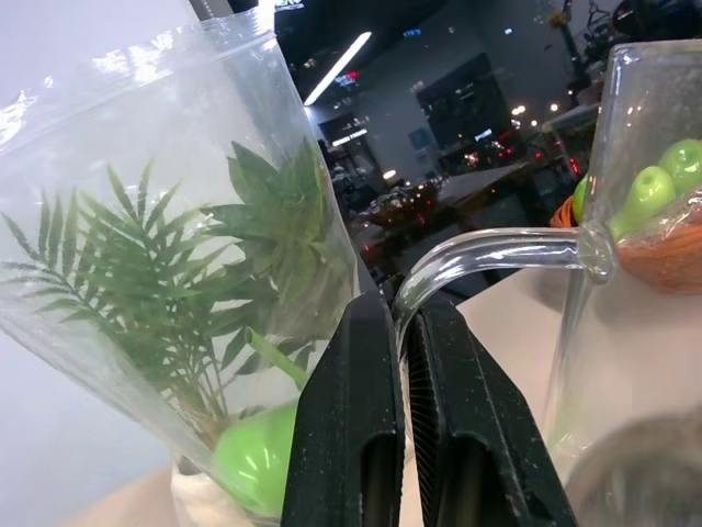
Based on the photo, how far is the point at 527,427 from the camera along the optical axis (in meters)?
0.061

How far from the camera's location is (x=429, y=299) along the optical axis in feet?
0.279

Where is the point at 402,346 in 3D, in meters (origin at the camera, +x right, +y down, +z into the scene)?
(0.010, 0.015, 0.083)

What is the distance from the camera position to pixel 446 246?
8.4 cm

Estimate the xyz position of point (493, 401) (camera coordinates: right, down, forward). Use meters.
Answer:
(0.021, 0.020, 0.064)

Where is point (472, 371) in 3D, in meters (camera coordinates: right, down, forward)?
(0.019, 0.017, 0.068)

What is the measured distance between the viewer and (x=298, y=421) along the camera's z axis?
2.47 inches

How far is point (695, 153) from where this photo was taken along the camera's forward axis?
4.21 inches

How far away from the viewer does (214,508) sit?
0.262 m

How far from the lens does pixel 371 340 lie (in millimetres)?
73

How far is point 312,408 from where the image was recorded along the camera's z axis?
0.210ft

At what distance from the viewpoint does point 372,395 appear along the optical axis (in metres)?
0.063
